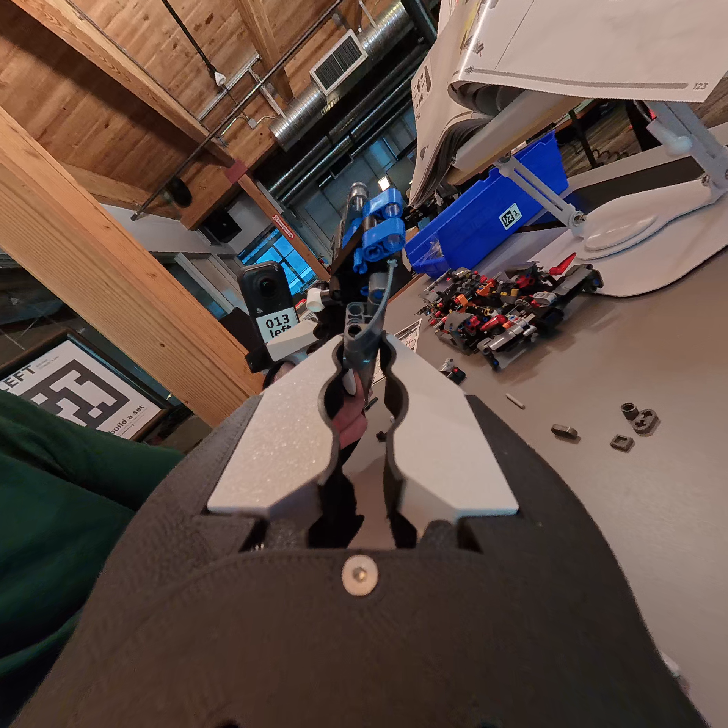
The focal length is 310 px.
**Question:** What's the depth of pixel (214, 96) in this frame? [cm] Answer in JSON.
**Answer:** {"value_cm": 385.9}

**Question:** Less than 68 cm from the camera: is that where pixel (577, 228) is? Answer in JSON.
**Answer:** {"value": true}

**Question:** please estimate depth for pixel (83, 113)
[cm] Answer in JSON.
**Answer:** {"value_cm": 283.2}

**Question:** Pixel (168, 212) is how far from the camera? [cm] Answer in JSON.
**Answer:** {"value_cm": 462.4}

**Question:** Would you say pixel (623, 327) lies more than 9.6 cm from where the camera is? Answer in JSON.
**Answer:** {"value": true}

